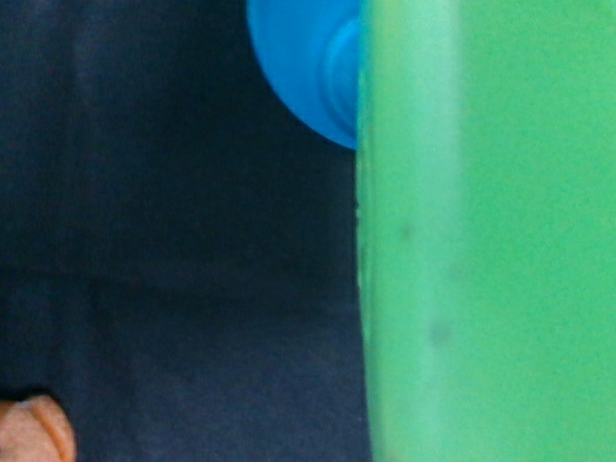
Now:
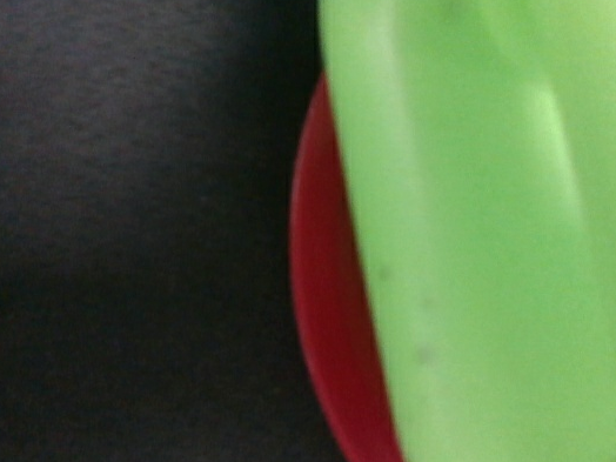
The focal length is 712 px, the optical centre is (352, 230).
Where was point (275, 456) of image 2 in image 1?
out of view
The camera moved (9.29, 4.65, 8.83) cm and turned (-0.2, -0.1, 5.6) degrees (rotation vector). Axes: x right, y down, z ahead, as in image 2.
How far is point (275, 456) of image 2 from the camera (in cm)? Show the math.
Match in image 1: out of view, so can't triangulate
Depth by eye ~ 17.2 cm
